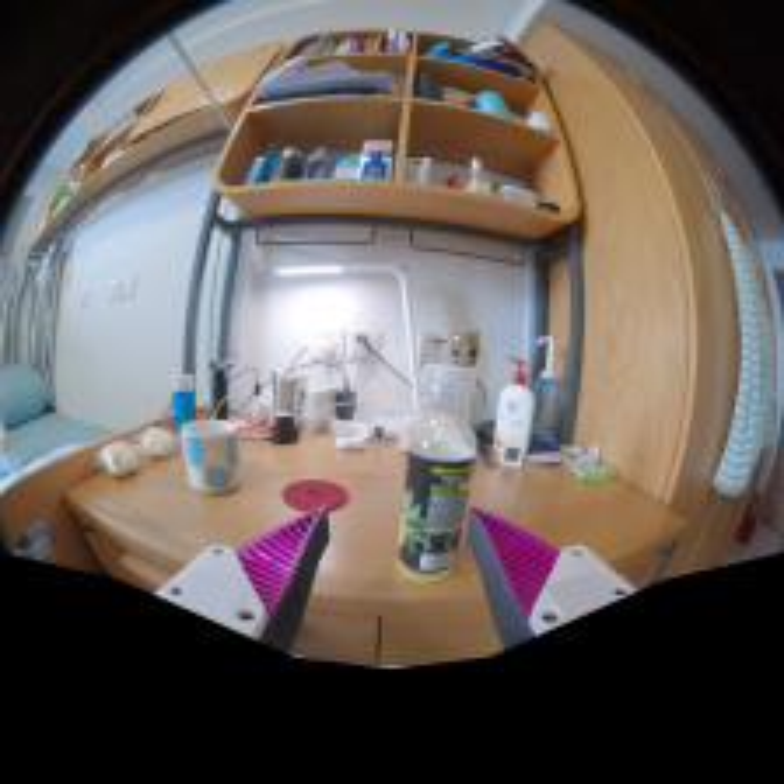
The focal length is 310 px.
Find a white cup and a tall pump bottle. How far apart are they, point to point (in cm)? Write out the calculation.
White cup: pixel (211, 446), depth ~ 32.2 cm
Tall pump bottle: pixel (442, 446), depth ~ 21.3 cm
Gap in the image plane ~ 25.9 cm
Depth gap = 32.2 - 21.3 = 10.9 cm
Total distance = sqrt(gap in the image plane**2 + depth gap**2) = sqrt(25.9**2 + 10.9**2) = 28.1 cm
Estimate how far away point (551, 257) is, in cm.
65.8
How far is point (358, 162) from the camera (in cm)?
53.5
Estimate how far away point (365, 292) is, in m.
0.776
